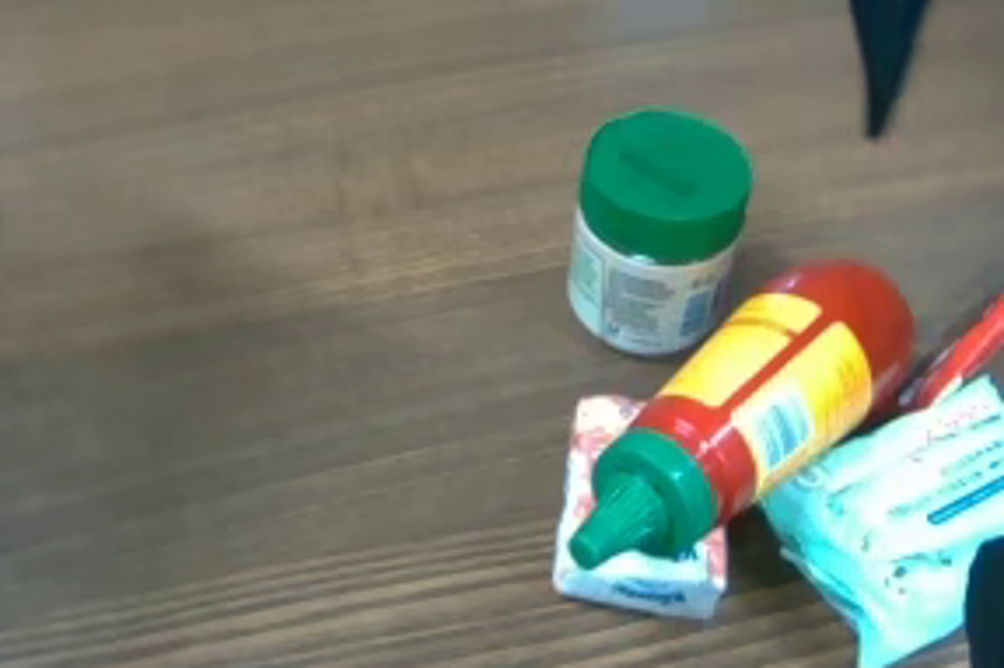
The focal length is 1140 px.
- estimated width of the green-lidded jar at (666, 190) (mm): 64
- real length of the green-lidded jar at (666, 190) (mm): 101
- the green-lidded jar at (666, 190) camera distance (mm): 437
